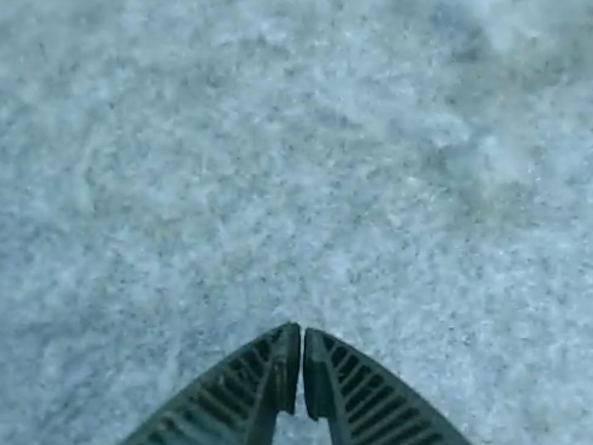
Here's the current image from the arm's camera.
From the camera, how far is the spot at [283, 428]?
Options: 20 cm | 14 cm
14 cm

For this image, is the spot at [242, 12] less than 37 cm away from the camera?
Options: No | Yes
Yes

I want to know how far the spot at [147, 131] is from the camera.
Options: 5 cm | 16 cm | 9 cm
16 cm

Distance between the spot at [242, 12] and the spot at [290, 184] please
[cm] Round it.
5 cm.

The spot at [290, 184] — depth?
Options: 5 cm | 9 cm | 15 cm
15 cm

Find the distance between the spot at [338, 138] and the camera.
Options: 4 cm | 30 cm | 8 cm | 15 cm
15 cm

